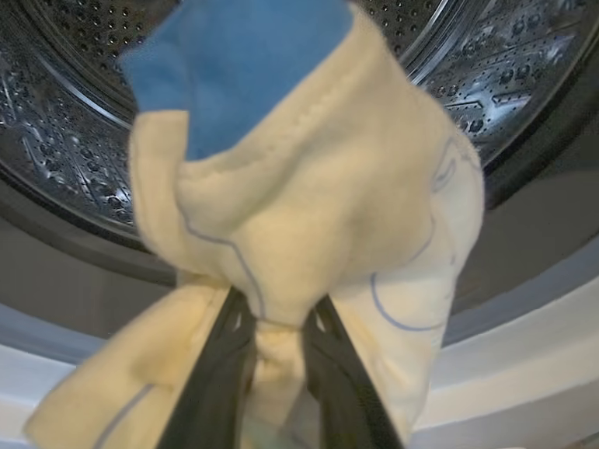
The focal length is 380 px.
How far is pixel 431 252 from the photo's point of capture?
0.105 m

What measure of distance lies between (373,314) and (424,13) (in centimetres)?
42.9

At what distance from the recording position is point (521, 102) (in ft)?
0.713

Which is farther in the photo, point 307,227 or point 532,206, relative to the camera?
point 532,206

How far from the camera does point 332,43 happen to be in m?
0.068

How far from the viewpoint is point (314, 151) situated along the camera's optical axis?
0.233ft

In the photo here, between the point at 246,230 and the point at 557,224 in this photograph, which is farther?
the point at 557,224

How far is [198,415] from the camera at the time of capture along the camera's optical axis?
5.9 cm

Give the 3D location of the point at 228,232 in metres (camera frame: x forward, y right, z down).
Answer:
(0.077, -0.015, 0.002)

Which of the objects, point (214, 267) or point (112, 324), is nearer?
point (214, 267)

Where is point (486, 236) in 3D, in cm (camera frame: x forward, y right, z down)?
(20.4, 9.7, 0.7)

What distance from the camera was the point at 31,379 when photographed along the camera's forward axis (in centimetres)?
20.2

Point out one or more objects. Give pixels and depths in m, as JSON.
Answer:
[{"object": "pale yellow cloth", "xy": [298, 195], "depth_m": 0.073}]

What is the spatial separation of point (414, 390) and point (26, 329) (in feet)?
0.551

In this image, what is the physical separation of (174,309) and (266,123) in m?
0.050

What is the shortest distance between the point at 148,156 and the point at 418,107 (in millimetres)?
63

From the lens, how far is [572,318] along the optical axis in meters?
0.209

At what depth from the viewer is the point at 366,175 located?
7.6cm
